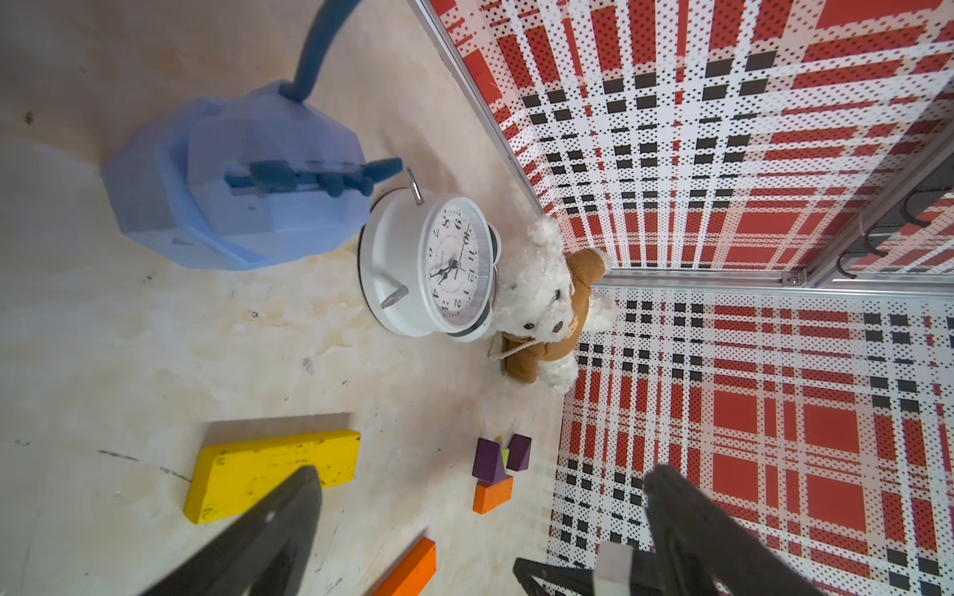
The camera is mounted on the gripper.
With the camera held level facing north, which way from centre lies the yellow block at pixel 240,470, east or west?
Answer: West.
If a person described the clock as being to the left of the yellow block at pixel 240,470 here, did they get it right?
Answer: No.
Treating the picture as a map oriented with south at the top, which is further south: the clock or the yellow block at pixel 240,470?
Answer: The clock.
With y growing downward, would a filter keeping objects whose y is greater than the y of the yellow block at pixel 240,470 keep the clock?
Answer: No.
